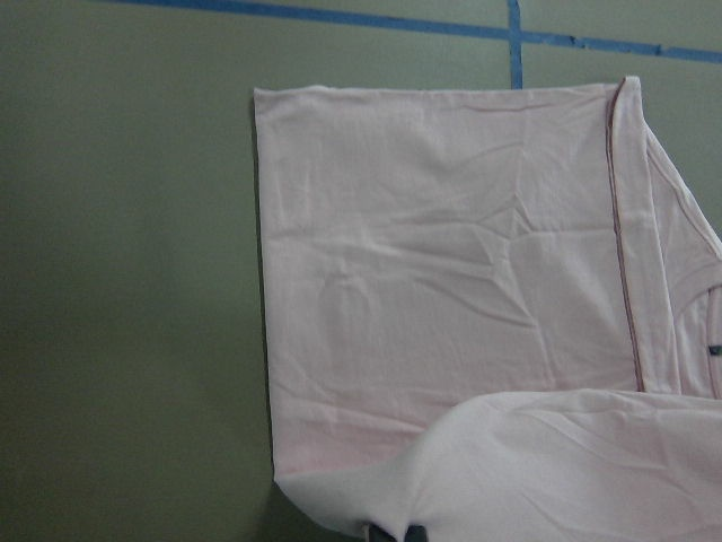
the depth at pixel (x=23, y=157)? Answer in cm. 34.9 cm.
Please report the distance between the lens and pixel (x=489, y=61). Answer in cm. 41.0 cm.
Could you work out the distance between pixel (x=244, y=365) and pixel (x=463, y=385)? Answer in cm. 15.3 cm.
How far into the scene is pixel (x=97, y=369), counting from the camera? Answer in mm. 338 mm.
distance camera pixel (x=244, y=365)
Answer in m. 0.351 m.
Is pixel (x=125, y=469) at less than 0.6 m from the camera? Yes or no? Yes.
